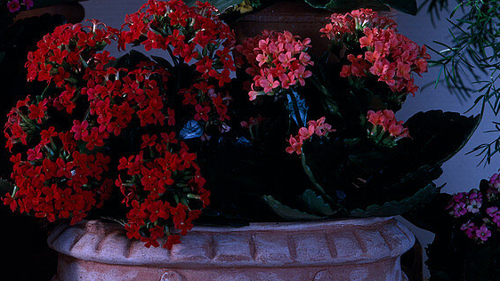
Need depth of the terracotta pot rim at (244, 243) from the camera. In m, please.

About 1.140 m

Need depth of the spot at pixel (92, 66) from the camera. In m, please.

About 1.183 m

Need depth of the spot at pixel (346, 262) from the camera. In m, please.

About 1.142 m

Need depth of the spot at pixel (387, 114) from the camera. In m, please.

About 1.135 m

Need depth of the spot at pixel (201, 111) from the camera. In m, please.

About 1.181 m

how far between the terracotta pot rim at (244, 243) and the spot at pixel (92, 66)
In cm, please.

About 19.7 cm

